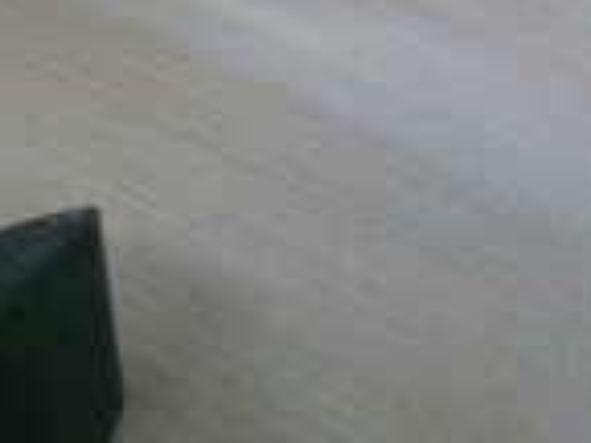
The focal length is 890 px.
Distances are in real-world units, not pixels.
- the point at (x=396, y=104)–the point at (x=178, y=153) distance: 3 cm
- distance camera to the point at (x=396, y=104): 11 cm
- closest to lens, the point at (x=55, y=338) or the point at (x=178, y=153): The point at (x=55, y=338)
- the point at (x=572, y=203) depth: 11 cm
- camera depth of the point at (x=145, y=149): 12 cm
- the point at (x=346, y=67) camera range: 12 cm
